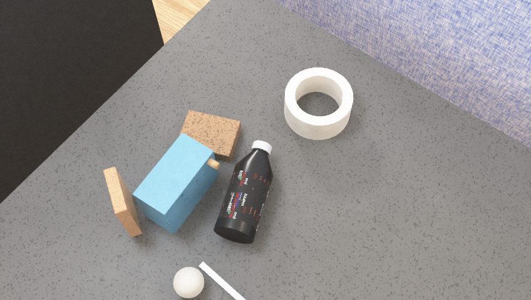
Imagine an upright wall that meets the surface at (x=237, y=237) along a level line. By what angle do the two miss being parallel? 0°
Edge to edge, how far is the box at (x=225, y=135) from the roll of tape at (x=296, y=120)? 7.4 cm
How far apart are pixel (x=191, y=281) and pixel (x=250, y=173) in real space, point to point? 17.3 cm
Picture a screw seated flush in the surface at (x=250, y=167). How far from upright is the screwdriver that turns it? 4°
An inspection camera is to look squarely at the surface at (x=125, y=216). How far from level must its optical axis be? 0°
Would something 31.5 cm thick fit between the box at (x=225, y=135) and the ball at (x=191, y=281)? no
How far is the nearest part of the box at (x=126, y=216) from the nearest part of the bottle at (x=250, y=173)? 10.9 cm
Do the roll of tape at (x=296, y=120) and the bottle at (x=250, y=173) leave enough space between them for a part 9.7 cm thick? no
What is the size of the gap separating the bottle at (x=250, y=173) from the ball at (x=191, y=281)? 5.9 cm
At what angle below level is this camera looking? 63°
